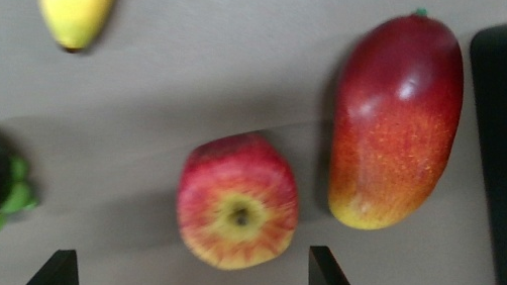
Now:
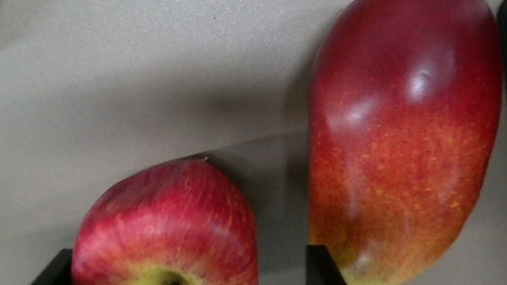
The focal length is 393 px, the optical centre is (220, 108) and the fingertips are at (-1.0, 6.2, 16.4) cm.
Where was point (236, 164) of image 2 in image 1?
[278, 140]
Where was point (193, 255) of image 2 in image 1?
[261, 187]
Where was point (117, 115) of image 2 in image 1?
[196, 102]
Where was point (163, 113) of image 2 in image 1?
[228, 102]
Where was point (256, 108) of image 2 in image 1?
[295, 101]
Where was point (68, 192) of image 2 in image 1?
[155, 154]
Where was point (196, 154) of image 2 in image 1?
[251, 131]
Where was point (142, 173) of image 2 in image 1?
[216, 141]
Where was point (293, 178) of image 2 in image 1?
[315, 152]
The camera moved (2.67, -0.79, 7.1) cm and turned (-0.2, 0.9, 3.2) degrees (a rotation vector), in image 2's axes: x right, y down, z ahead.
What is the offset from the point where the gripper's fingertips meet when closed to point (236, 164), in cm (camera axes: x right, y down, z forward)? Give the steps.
In image 1: (278, 140)
Lens distortion: small
Corrected for the turn = (278, 140) rotated by (0.2, -0.9, -3.2) degrees = (273, 135)
Shift in x = 273 − 236 = 37 px
Pixels from centre = 273 − 220 = 53 px
Depth = (focal length × move right − pixels from centre × move ahead) / shift = (393 × 2.67 − 53 × 7.1) / 37 = (1049.31 − 376.3) / 37 = 673.01 / 37 = 18.2 cm
Right of the camera = (x − centre x) × depth / focal length = (236 − 220) × 18.2 / 393 = 0.7 cm
Down from the camera = (y − centre y) × depth / focal length = (164 − 108) × 18.2 / 393 = 2.6 cm
From the fingertips = (right, down, depth) − fingertips = (0.7, 2.6, 18.2) − (-1.0, 6.2, 16.4) = (1.7, -3.6, 1.8) cm
Would the fingertips close on that exact spot? no
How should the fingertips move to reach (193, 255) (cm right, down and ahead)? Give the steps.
In image 1: (261, 187)
Lens distortion: small
Corrected for the turn = (261, 187) rotated by (0.2, -0.9, -3.2) degrees = (259, 183)
Shift in y = 183 − 255 = -72 px
Pixels from centre = 183 − 108 = 75 px
Depth = (focal length × move down − pixels from centre × move ahead) / shift = (393 × (-0.79) − 75 × 7.1) / (-72) = (-310.47 − 532.5) / (-72) = -842.97 / (-72) = 11.7 cm
Right of the camera = (x − centre x) × depth / focal length = (193 − 220) × 11.7 / 393 = -0.8 cm
Down from the camera = (y − centre y) × depth / focal length = (255 − 108) × 11.7 / 393 = 4.4 cm
From the fingertips = (right, down, depth) − fingertips = (-0.8, 4.4, 11.7) − (-1.0, 6.2, 16.4) = (0.2, -1.8, -4.7) cm
Would the fingertips close on that exact spot? no
